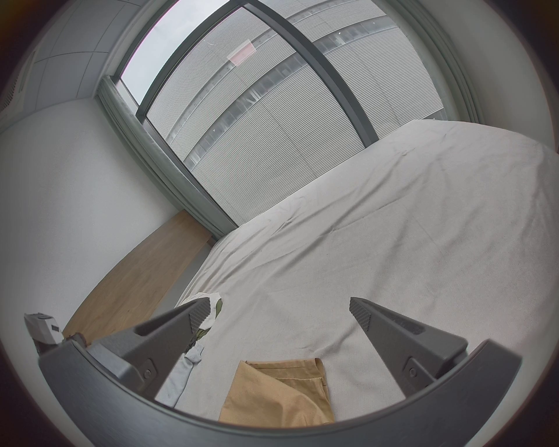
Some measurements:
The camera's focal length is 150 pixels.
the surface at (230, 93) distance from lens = 35 inches
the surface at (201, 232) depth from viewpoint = 54 inches
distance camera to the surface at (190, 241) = 48 inches
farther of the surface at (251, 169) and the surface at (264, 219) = the surface at (251, 169)
